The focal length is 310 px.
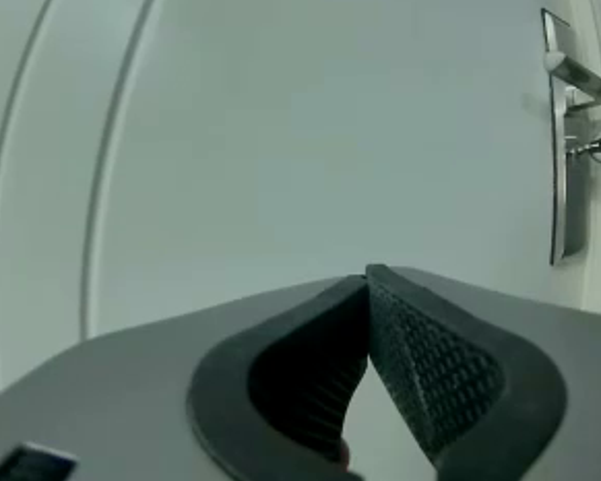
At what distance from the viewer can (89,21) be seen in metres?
0.17

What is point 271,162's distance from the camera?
0.701ft

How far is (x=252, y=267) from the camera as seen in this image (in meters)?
0.22

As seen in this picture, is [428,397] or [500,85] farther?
[500,85]

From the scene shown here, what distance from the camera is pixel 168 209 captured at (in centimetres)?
20.5

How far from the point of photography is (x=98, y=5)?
165mm

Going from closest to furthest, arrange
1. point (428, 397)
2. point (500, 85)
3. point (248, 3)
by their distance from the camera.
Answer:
point (428, 397) < point (248, 3) < point (500, 85)

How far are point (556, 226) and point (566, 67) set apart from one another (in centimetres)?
18.6

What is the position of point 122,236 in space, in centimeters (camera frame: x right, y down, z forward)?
(-11.5, 0.3, 20.2)

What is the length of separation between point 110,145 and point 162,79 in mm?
55

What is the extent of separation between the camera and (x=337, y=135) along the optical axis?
22.0 cm

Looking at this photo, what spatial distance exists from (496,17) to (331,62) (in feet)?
0.73

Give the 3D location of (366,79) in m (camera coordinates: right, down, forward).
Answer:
(0.050, -0.125, 0.217)

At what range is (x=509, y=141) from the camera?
262mm

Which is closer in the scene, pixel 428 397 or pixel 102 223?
pixel 428 397

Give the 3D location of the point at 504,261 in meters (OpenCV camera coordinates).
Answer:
(0.199, 0.033, 0.281)

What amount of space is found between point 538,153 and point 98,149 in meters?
0.41

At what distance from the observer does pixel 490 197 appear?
26.5 cm

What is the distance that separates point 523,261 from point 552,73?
0.20 metres

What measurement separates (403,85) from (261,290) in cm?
19.5

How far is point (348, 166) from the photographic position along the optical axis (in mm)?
226

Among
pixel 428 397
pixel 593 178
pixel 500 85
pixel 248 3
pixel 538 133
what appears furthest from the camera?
pixel 593 178
